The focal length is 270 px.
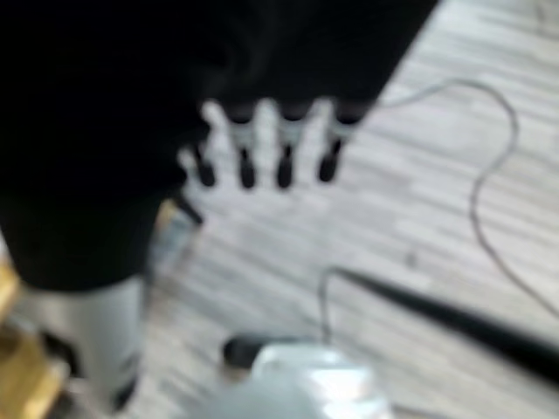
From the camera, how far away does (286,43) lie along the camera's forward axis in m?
0.068

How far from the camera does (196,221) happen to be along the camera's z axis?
0.634m

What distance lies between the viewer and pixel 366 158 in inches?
27.15

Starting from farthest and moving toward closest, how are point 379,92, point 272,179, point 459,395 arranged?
point 272,179, point 459,395, point 379,92

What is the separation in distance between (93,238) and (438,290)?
0.639 meters

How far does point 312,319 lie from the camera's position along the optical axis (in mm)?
562

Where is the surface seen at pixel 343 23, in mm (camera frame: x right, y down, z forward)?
(18, -47, 65)

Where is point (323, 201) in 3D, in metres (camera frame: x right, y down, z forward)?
(0.137, -0.052, 0.657)

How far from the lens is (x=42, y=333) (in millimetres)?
88

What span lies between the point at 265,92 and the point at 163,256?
2.052 ft

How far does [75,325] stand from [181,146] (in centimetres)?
6.6

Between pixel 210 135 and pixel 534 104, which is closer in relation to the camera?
pixel 210 135

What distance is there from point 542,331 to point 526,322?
3.1cm

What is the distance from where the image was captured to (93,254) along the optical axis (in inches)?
3.02

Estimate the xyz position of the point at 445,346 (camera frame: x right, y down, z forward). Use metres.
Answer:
(0.340, 0.235, 0.524)

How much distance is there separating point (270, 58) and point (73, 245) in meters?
0.072

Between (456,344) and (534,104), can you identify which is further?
(534,104)

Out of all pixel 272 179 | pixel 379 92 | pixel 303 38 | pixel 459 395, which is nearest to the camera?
pixel 303 38

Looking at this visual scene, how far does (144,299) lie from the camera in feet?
2.017

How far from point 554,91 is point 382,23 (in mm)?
1023

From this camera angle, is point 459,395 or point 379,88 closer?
point 379,88

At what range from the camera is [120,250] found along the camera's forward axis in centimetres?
7.9

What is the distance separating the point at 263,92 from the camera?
0.084m
